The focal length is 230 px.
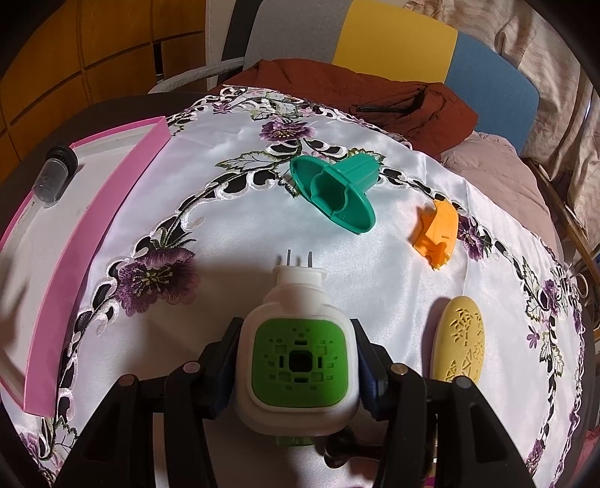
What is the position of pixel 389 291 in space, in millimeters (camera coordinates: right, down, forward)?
(62, 20, 142)

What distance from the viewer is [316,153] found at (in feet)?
0.70

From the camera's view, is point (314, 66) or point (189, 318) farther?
point (314, 66)

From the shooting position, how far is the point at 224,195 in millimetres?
167

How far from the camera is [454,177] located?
24.2 centimetres

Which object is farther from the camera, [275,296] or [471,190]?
[471,190]

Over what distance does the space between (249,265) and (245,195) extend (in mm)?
63

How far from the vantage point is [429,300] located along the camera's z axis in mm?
142

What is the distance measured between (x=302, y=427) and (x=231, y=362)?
37 mm

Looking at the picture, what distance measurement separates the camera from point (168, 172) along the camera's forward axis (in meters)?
0.18

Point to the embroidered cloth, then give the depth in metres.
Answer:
[233,188], 0.172 metres

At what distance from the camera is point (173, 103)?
0.29 meters

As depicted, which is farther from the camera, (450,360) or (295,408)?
(450,360)

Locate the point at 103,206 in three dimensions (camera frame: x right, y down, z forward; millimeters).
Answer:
(-147, -43, 128)

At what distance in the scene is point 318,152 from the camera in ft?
0.70

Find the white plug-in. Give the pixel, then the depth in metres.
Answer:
[296,353], 0.080 metres

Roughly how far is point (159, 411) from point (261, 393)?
40 millimetres

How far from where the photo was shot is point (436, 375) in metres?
0.10

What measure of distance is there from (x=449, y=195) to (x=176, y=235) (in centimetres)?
27.8
